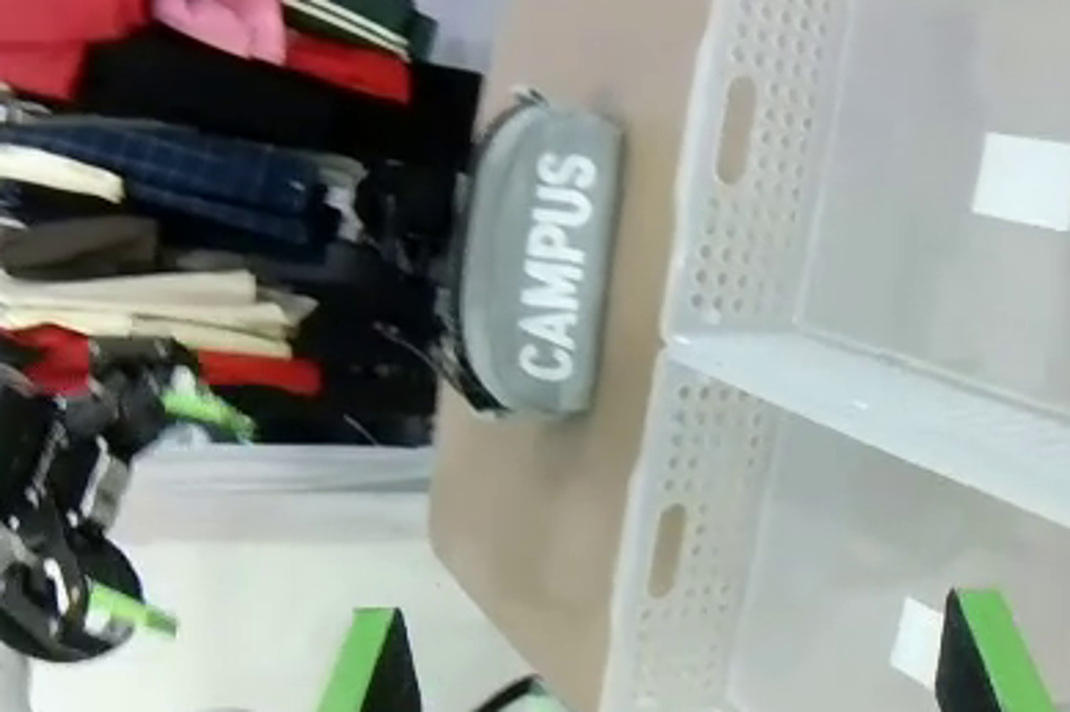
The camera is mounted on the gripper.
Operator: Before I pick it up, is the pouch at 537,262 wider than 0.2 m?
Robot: No.
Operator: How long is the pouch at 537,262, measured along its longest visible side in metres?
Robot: 0.204 m.
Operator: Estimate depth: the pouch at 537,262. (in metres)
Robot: 0.650 m.
